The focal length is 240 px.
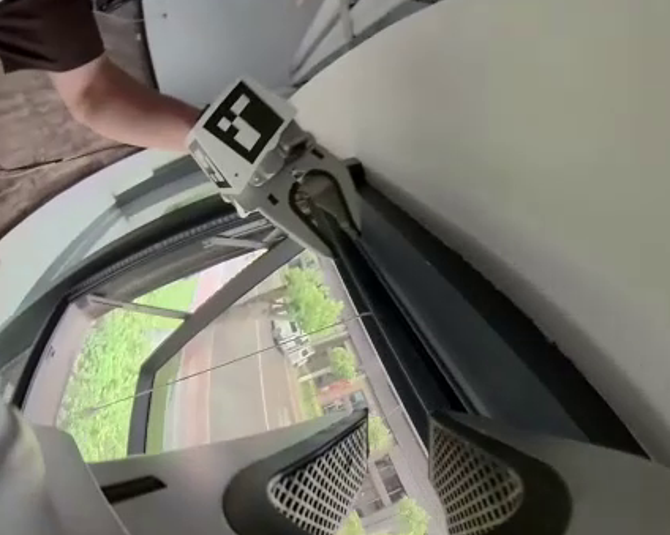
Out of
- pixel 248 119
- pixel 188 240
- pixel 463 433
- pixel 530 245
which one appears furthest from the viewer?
pixel 188 240

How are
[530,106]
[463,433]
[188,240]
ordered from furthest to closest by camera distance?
[188,240] > [530,106] > [463,433]

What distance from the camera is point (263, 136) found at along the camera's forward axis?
19.2 centimetres

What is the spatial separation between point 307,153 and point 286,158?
0.079 feet

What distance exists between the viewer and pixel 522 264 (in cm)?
13.8

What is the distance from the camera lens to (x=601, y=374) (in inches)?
3.15

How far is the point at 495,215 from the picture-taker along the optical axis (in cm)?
15.2

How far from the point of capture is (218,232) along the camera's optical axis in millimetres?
507

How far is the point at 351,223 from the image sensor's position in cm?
26.6

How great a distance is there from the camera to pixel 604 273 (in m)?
0.075

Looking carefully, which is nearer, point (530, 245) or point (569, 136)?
point (569, 136)

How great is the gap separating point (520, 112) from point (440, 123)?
0.283ft

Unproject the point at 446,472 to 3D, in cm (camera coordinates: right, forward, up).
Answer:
(4.2, 7.0, -8.5)

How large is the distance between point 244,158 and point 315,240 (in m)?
0.106

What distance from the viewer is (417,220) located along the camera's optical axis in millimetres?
289

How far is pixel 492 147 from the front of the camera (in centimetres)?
13.2

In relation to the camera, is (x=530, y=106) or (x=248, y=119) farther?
(x=248, y=119)

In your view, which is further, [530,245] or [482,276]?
[482,276]

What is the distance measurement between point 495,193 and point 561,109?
0.076 m

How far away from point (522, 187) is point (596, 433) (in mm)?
165

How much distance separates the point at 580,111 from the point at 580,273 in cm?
8.8

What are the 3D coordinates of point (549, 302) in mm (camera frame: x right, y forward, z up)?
(144, 120, -21)

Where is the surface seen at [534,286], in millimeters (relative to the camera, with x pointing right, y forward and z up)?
(139, 130, -11)
